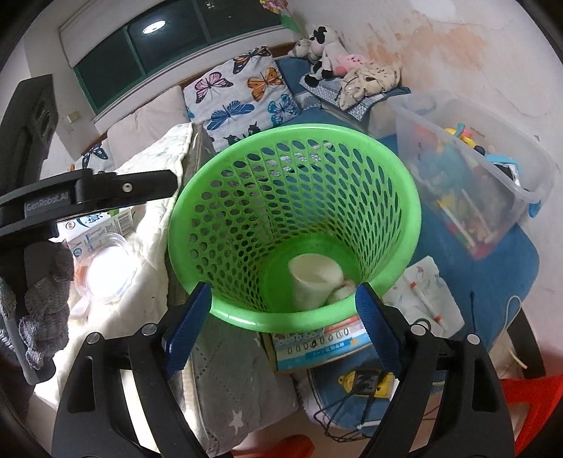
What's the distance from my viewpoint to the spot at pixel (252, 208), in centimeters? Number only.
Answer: 35.8
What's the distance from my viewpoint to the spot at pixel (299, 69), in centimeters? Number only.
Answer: 105.6
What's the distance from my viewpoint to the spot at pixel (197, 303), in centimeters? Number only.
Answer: 9.0
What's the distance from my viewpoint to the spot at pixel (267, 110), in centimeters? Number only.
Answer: 105.2
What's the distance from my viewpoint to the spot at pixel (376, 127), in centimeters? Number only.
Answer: 72.8
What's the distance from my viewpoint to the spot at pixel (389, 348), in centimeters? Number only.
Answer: 6.8
